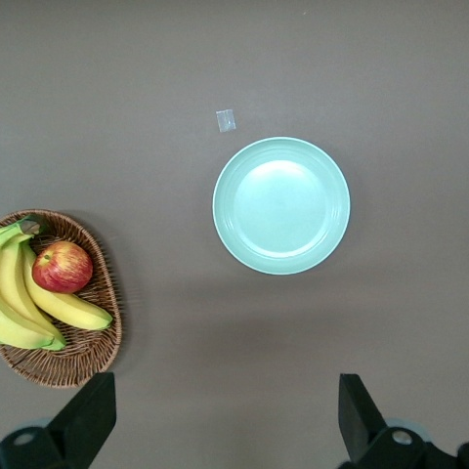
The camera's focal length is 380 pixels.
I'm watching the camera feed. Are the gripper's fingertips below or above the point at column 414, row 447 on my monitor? Above.
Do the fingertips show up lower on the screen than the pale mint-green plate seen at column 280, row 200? Yes.
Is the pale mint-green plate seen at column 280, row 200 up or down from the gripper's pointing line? Up.
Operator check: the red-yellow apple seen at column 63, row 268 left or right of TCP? Left.
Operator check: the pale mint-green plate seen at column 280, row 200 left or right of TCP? Right.
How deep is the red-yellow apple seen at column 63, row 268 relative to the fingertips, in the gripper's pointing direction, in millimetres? 364mm.
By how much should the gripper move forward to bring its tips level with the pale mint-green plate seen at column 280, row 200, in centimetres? 40.7cm.
